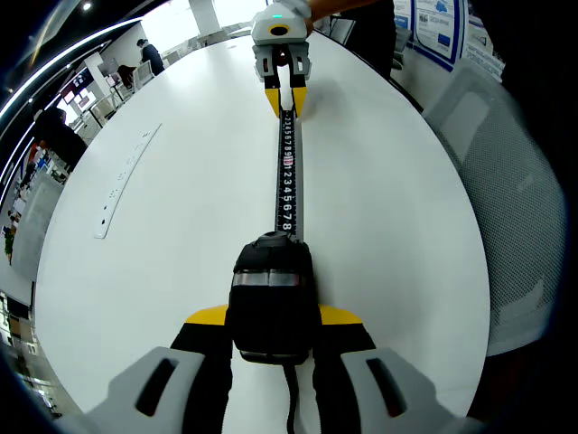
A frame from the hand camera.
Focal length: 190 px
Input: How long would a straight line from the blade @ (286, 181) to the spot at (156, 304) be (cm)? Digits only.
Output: 20.7
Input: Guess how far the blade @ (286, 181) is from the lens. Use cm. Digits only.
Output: 21.5
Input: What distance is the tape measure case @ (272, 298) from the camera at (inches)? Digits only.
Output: 3.1
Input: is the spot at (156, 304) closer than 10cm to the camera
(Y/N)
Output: N
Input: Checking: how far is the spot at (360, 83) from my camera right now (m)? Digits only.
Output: 0.333
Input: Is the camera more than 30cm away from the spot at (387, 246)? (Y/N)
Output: N
